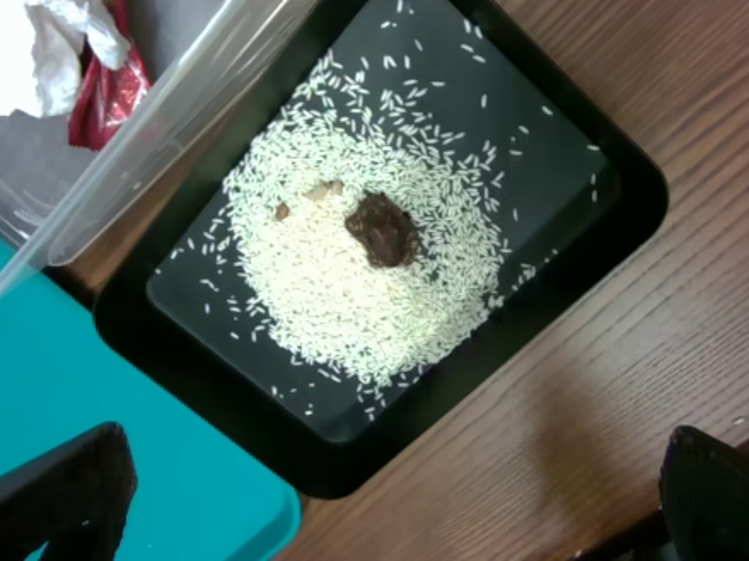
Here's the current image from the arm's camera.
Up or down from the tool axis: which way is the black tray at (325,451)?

down

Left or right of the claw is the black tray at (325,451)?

left

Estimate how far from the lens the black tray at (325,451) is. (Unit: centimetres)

36.5

